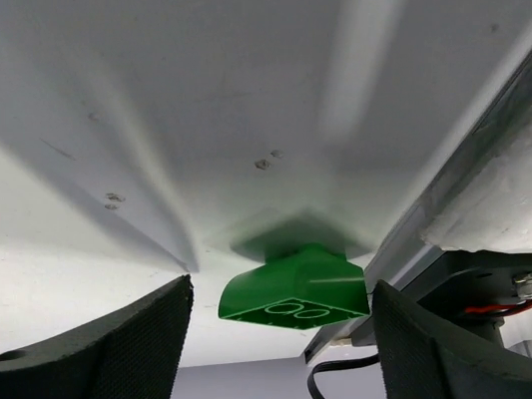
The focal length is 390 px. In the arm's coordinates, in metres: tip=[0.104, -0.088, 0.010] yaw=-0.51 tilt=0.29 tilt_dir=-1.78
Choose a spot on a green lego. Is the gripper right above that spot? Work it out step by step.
Green lego: pixel (294, 288)
Where the gripper would land: (279, 285)
Gap right in the picture: about 0.005 m
Gap up in the picture: about 0.030 m
Picture right, in the arm's axes = (cos(yaw), sin(yaw)) = (cos(-0.51), sin(-0.51)) = (0.873, -0.488)
Picture up, in the arm's axes = (-sin(yaw), cos(yaw)) = (0.488, 0.873)
Move = gap right * picture right + gap up * picture up = 0.005 * (0.873, -0.488) + 0.030 * (0.488, 0.873) = (0.019, 0.024) m
Goal = tip + move = (0.104, -0.088) + (0.019, 0.024) = (0.123, -0.064) m
Length of the move = sqrt(0.019^2 + 0.024^2) = 0.031 m
Lined up (within 0.02 m)? 0.031 >= 0.02, so no
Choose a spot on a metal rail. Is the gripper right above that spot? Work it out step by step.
Metal rail: pixel (404, 242)
Where the gripper would land: (279, 285)
Gap right in the picture: about 0.048 m
Gap up in the picture: about 0.007 m
Picture right, in the arm's axes = (cos(yaw), sin(yaw)) = (cos(-0.51), sin(-0.51)) = (0.873, -0.488)
Picture up, in the arm's axes = (-sin(yaw), cos(yaw)) = (0.488, 0.873)
Move = gap right * picture right + gap up * picture up = 0.048 * (0.873, -0.488) + 0.007 * (0.488, 0.873) = (0.045, -0.017) m
Goal = tip + move = (0.104, -0.088) + (0.045, -0.017) = (0.149, -0.105) m
Length of the move = sqrt(0.045^2 + (-0.017)^2) = 0.048 m
Lined up (within 0.02 m)? 0.048 >= 0.02, so no
